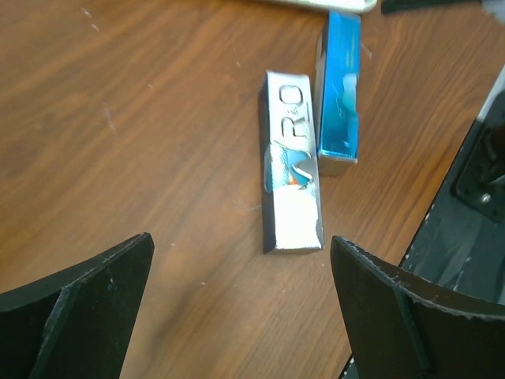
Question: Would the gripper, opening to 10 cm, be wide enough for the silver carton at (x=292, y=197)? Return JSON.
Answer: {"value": true}

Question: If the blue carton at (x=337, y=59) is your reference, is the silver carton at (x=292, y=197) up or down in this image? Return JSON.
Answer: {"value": "down"}

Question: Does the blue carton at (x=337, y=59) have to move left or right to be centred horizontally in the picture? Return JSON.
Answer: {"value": "left"}

